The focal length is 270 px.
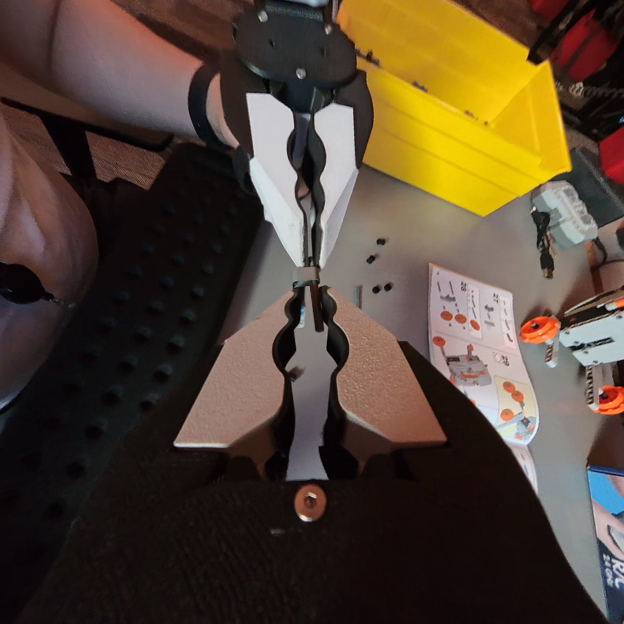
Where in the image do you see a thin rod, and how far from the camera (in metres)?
[316,311], 0.138 metres

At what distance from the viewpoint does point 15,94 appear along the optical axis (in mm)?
349

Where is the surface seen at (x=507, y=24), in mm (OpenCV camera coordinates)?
(1823, -2675, 2521)

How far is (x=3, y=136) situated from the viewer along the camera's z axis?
21.2 cm

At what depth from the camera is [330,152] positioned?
155mm

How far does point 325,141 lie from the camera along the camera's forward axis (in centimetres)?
15.5

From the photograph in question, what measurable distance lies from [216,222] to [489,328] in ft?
1.068

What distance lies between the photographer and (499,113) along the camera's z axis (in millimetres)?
429

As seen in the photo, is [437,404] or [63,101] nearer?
[437,404]

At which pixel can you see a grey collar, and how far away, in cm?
(306, 272), 14.4 cm

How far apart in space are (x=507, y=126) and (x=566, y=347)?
333mm

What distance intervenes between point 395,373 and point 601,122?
352.9cm

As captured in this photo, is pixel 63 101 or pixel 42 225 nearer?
pixel 42 225

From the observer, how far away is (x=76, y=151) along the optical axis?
0.449 m

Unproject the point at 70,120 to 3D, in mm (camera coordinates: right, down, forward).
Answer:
(-315, -251, 359)

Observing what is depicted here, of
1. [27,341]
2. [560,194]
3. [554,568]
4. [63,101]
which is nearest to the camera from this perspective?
[554,568]

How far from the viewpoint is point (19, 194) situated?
227 mm

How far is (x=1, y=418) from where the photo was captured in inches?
10.26

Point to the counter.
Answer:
[445,236]

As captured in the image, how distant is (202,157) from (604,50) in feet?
12.828
